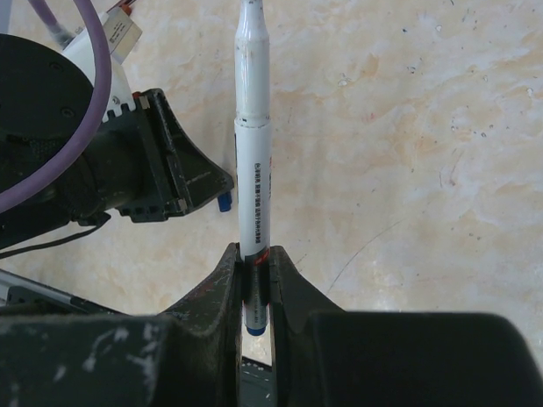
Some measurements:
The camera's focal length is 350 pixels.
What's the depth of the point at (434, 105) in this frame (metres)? 0.269
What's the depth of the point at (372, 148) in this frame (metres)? 0.290
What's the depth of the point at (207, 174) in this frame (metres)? 0.312
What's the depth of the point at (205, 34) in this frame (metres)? 0.392
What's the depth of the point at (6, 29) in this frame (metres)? 0.638
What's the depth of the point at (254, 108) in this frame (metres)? 0.087
